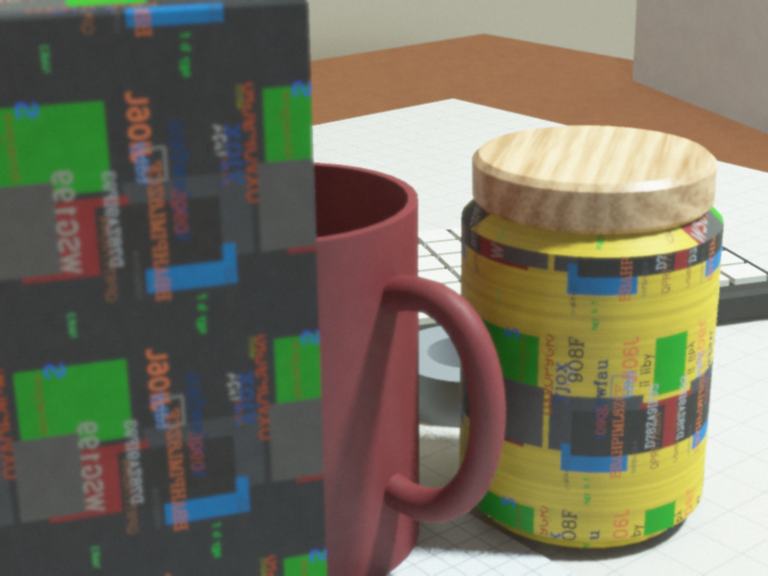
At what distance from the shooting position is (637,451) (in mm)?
398

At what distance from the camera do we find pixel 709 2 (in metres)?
4.952

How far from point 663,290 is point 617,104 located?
4.914m

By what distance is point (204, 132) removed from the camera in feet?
0.853

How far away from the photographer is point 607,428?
0.394 metres

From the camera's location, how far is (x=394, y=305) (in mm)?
369

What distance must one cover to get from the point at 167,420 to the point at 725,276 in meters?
0.375

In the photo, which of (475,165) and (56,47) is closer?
(56,47)

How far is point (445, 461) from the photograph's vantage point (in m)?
0.473

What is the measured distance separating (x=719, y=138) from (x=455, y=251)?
419.3cm

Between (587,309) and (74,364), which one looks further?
(587,309)

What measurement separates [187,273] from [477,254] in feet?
0.482

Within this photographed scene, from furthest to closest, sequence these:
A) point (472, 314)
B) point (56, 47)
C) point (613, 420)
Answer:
point (613, 420), point (472, 314), point (56, 47)

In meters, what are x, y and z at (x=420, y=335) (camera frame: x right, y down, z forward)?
(0.015, 0.019, 0.533)

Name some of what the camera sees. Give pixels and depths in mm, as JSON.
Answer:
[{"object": "jar", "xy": [595, 326], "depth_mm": 382}]

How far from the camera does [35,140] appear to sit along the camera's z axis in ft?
0.822

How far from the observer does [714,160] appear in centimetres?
39.9

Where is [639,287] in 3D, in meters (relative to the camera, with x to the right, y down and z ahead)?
(0.073, 0.000, 0.379)
